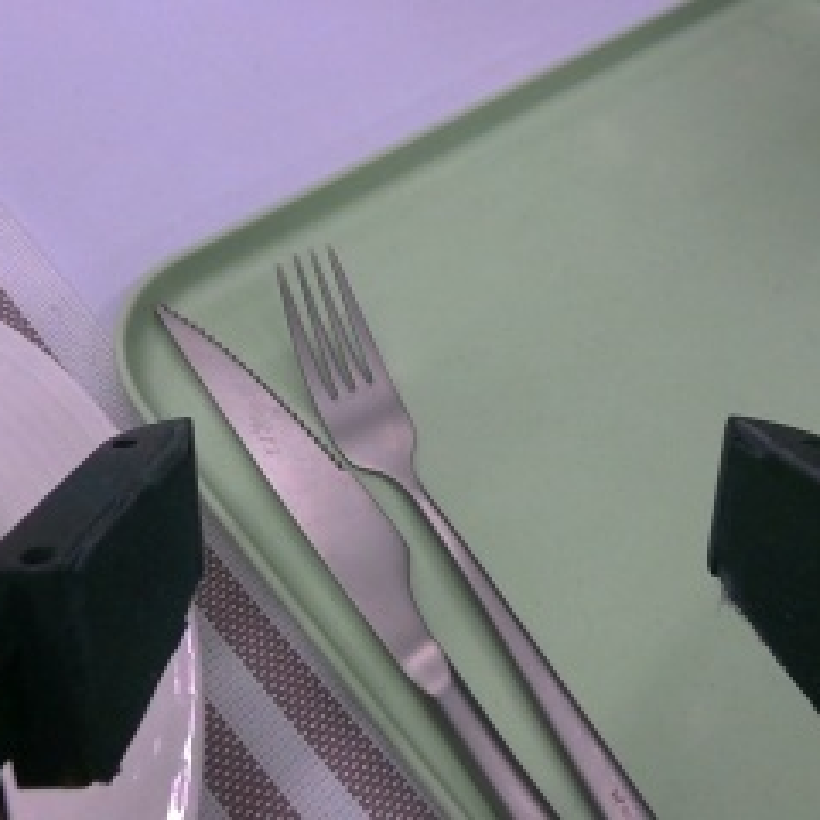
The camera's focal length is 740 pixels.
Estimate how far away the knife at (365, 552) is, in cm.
19.4
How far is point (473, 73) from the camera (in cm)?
29.2
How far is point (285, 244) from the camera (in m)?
0.233
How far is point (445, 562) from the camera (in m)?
0.199
